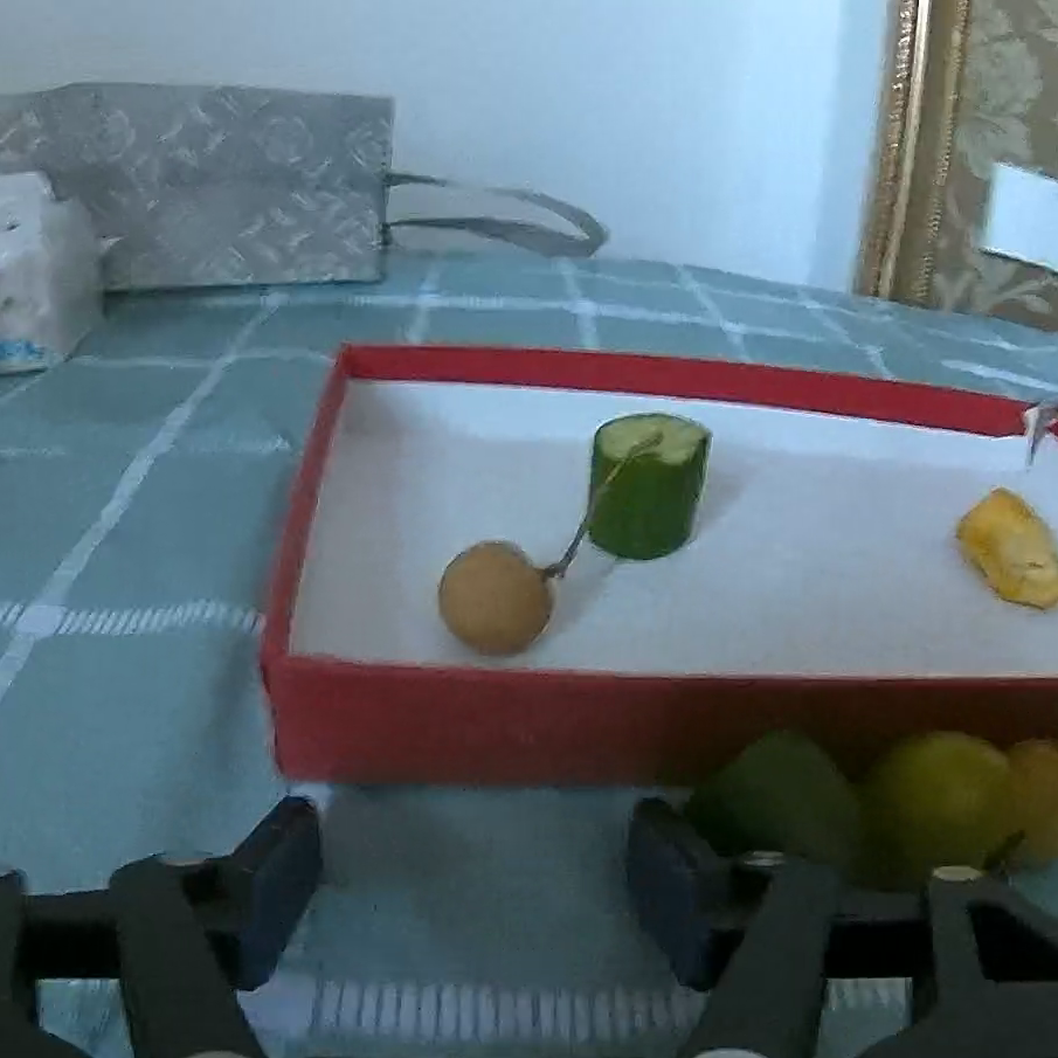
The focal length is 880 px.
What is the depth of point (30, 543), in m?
0.257
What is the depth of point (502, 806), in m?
0.182
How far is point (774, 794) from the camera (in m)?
0.154
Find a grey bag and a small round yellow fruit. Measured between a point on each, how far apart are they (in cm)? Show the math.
Grey bag: pixel (201, 185), depth ~ 46.3 cm
Small round yellow fruit: pixel (493, 596), depth ~ 21.2 cm
Difference in the image plane ~ 30.2 cm
Depth difference = 46.3 - 21.2 = 25.1 cm
Distance = sqrt(difference in the image plane**2 + depth difference**2) = sqrt(30.2**2 + 25.1**2) = 39.3 cm
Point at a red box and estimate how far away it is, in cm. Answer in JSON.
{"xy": [351, 718], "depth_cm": 17.2}
